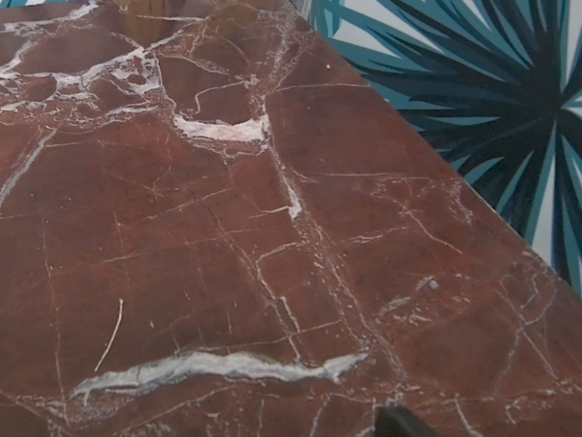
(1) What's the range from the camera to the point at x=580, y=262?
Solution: 33.2 centimetres
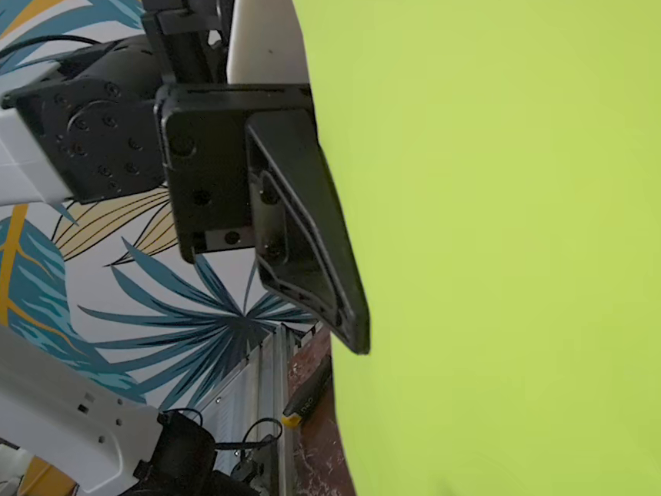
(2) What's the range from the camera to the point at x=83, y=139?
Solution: 27.7 centimetres
